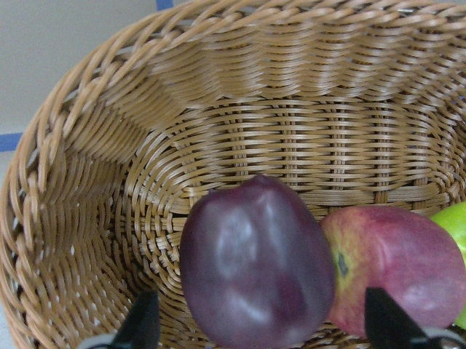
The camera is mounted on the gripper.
<question>What's the left-right separation from the fingertips to the green apple at (x=450, y=218)?</question>
<answer>right 127 millimetres</answer>
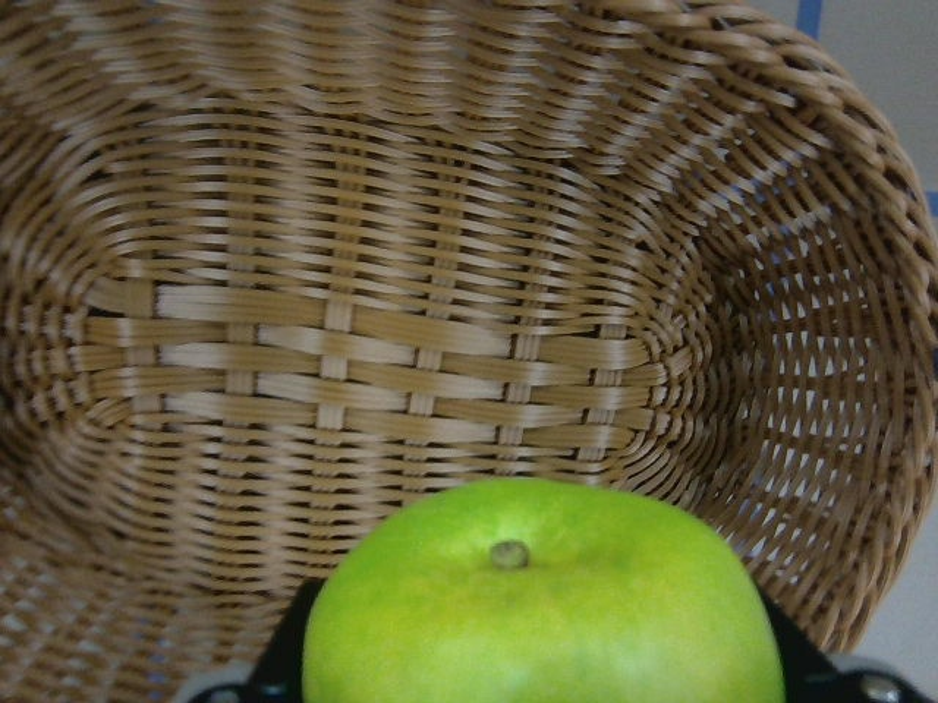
<question>What's the left-right separation from the fingertips to the green apple?</question>
<answer>left 6 millimetres</answer>
